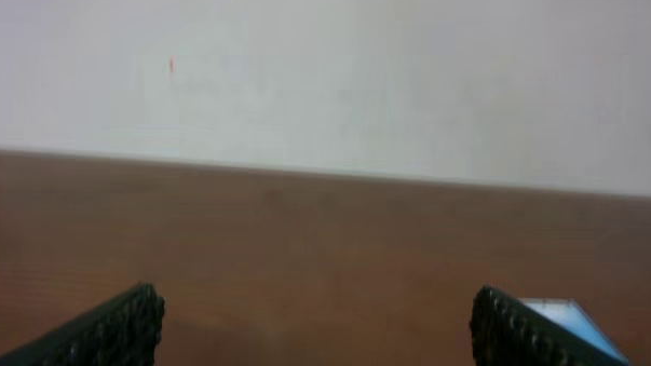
Q: how much further back is the spot at pixel (375,105) compared to the spot at pixel (231,329)
Give it in metres.
A: 0.285 m
Q: Work out whether the spot at pixel (443,281) or the spot at pixel (542,358) is the more distant one.
A: the spot at pixel (443,281)
Q: From this vantage point, how far off is the spot at pixel (473,271) in metres?
A: 0.432 m
Q: Can you tell me whether the spot at pixel (222,245) or the spot at pixel (65,30) is closer to the camera?
A: the spot at pixel (222,245)
Q: What is the true 3D distance from the spot at pixel (473,271) to the spot at pixel (443,281) in metres?
A: 0.051 m
Q: How far do you reckon the spot at pixel (65,30) is from the spot at pixel (222,245) in metres?
A: 0.430 m
Q: What is the Euclidean distance between the spot at pixel (375,105) and the spot at pixel (542,358) in metres?
A: 0.556 m
